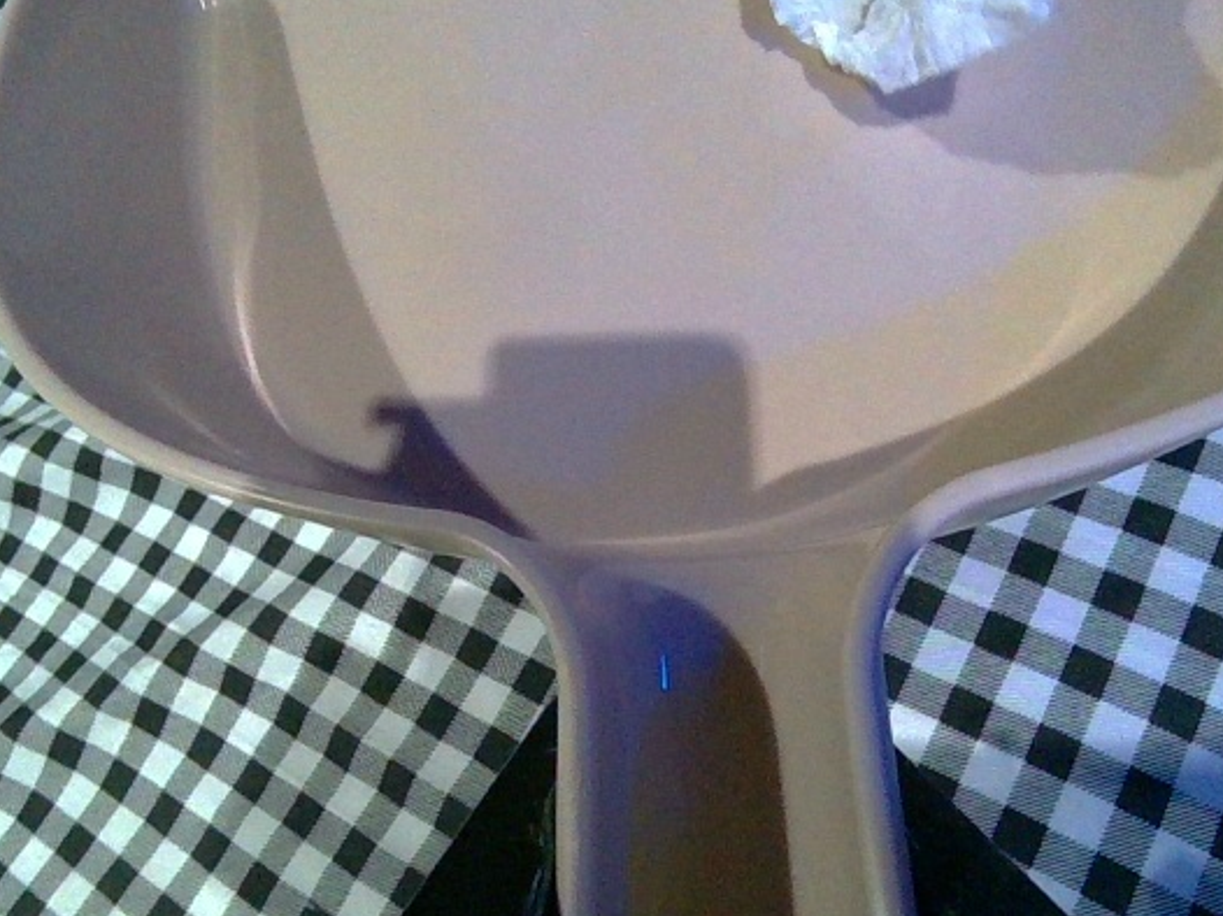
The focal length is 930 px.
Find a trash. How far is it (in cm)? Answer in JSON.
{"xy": [914, 8], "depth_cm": 15.6}
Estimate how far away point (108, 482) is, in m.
0.309
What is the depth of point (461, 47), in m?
0.177
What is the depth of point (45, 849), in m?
0.263
